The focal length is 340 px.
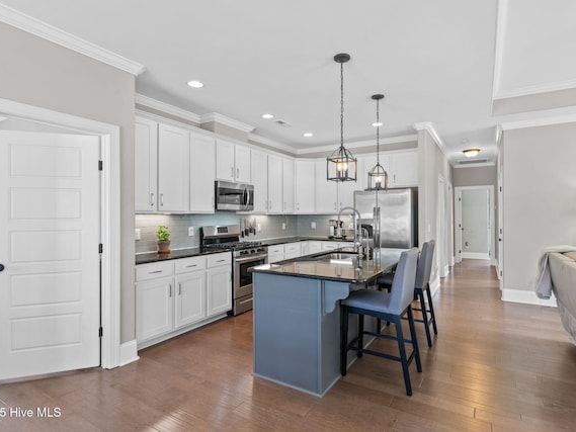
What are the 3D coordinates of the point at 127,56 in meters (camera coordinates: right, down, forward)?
(-1.37, -1.36, 2.91)

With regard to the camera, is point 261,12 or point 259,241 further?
point 259,241

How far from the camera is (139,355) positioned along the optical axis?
10.5 feet

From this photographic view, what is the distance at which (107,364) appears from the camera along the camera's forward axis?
2.89 m

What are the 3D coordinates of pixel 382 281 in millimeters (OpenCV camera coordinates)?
(988, 688, 3545)

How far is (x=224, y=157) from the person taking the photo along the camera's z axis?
180 inches

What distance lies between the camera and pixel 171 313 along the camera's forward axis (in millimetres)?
3535

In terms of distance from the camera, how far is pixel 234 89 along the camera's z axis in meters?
3.67

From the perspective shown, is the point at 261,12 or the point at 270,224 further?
the point at 270,224

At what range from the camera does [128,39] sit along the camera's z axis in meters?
2.66

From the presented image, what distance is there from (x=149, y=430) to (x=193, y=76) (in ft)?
9.68

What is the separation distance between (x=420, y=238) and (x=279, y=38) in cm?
350

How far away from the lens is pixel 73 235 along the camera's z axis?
284 cm

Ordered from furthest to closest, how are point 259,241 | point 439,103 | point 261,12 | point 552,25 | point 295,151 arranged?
point 295,151 → point 259,241 → point 439,103 → point 552,25 → point 261,12

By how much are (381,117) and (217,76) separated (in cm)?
240

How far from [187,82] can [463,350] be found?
3.79 meters

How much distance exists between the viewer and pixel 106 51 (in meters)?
2.81

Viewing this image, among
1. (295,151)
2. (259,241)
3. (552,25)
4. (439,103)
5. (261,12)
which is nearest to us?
(261,12)

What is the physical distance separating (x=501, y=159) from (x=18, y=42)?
20.3ft

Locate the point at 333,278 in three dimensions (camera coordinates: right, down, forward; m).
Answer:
(0.31, 0.43, 2.32)

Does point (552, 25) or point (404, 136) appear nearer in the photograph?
point (552, 25)

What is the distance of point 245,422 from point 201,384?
0.63 meters

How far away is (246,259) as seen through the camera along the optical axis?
4504 mm
